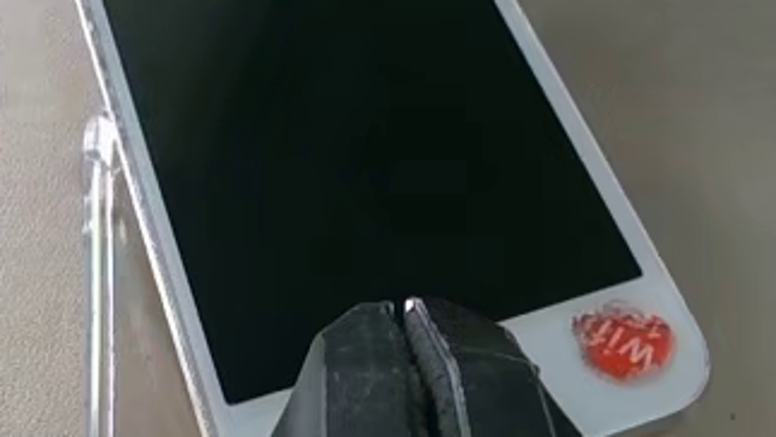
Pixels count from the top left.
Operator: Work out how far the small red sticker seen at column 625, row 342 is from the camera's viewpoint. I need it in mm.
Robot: 111
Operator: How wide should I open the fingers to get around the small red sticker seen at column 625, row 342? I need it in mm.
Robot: 11
